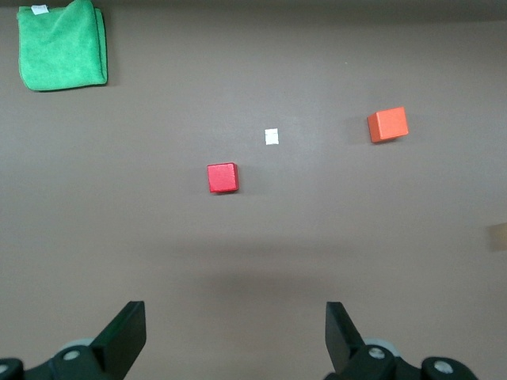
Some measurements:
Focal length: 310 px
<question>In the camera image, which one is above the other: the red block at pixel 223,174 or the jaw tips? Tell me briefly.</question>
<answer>The red block at pixel 223,174 appears above the jaw tips in the camera image.</answer>
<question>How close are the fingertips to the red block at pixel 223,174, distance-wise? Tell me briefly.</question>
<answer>From the end effector fingertips to the red block at pixel 223,174 it is 40.1 cm.</answer>
